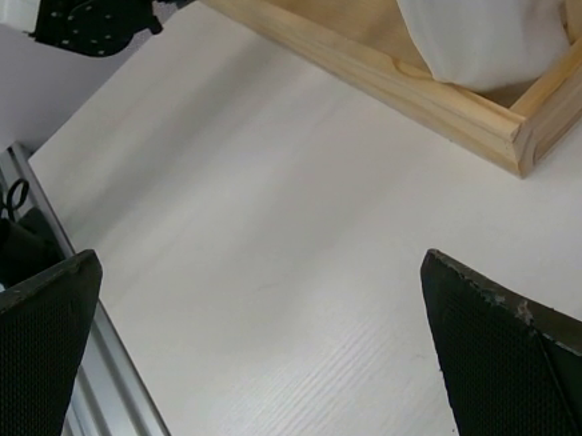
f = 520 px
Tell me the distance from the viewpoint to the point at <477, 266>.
35.3 cm.
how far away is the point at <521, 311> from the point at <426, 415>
24.5 cm.
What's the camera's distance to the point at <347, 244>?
41.0 cm.
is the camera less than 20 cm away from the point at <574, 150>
No.
